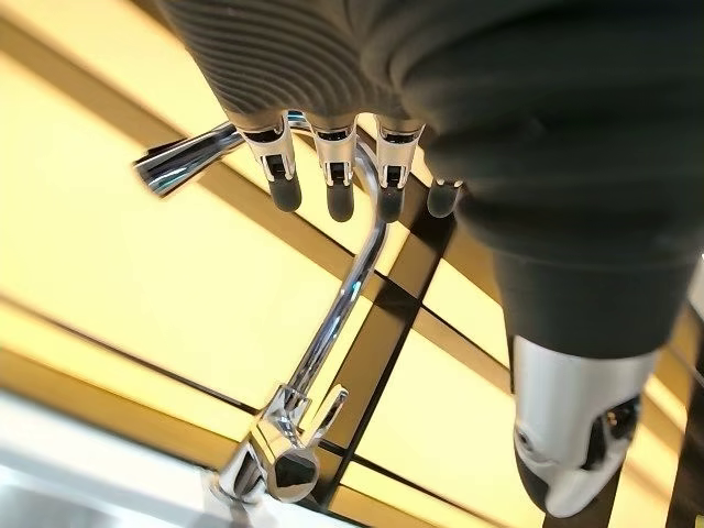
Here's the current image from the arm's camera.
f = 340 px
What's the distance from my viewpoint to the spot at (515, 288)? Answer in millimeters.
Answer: 69 mm.
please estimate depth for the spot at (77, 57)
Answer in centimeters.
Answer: 49.1 cm.
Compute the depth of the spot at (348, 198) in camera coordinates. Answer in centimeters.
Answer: 19.9 cm.
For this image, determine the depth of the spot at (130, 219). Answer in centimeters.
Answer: 53.8 cm.
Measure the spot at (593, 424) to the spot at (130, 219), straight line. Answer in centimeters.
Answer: 62.9 cm.
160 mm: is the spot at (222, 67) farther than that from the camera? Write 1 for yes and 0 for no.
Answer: 0
